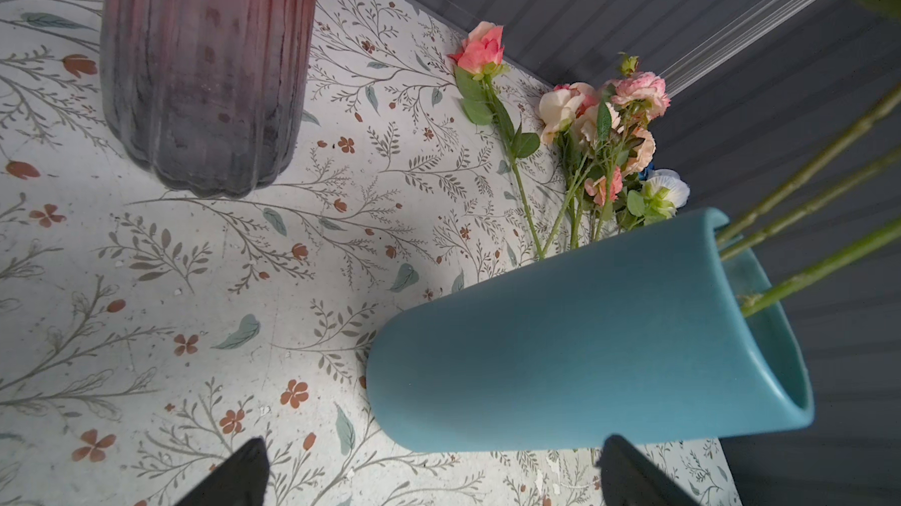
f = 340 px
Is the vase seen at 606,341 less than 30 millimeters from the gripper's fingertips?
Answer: No
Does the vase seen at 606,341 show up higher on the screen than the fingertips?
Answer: Yes
